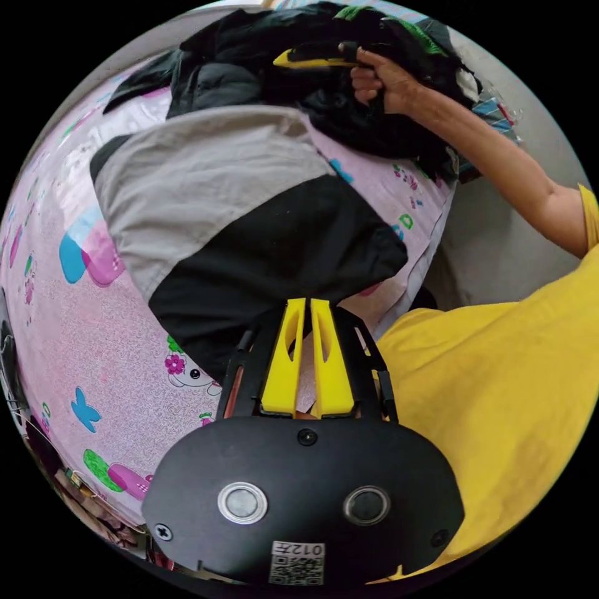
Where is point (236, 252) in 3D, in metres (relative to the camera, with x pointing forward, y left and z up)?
(0.185, 0.076, 0.059)

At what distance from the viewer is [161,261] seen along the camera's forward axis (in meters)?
0.159

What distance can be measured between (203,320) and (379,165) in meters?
0.596

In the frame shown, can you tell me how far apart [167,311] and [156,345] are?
8.6cm

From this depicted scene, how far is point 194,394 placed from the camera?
0.220m

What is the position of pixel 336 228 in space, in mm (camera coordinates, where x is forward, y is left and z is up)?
(218, -45, 102)

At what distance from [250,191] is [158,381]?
304 mm

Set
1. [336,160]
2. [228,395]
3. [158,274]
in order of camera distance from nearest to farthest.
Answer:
[228,395], [158,274], [336,160]

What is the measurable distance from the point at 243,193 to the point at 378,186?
37.9 centimetres

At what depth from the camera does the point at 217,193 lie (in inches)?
6.84

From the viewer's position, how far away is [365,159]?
0.375m

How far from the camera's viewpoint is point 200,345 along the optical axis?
0.184 m

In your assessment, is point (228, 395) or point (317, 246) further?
point (317, 246)

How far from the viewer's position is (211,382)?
0.761ft

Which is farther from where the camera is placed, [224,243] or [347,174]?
[347,174]

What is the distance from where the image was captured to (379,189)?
0.375 m

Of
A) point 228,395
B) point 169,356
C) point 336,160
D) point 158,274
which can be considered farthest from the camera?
point 336,160

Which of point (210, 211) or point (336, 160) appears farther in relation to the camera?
point (336, 160)

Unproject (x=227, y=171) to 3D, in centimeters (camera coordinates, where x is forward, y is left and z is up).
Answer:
(17.9, 10.0, 17.6)

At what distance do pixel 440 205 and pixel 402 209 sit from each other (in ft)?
1.154

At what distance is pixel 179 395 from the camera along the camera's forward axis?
0.209m

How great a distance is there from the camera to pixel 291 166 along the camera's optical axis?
206 mm

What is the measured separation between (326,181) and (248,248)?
15.6 centimetres
